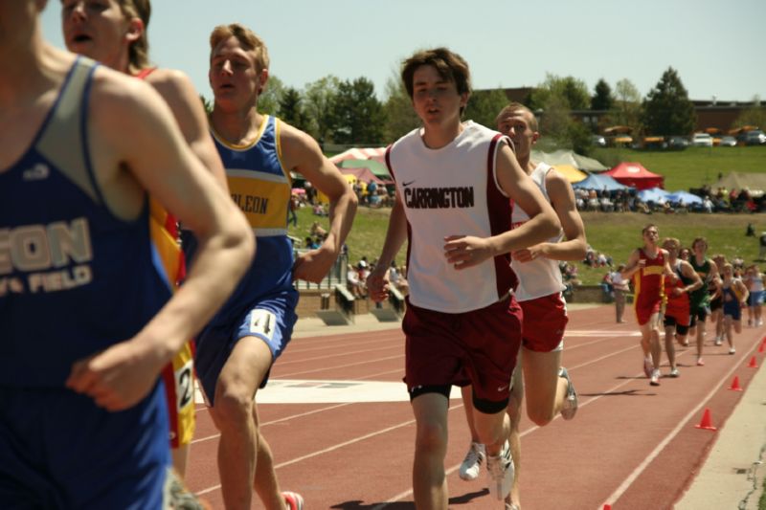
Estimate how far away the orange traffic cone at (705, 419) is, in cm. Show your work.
Edge pixels: (707, 407), (707, 430)
Real size ≈ 21.6 cm
Size in pixels = 430 - 407 = 23 px
Focal length ≈ 1250 px
Depth = focal length × real size / size in pixels = 1250 × 21.6 / 23 = 1173.9 cm
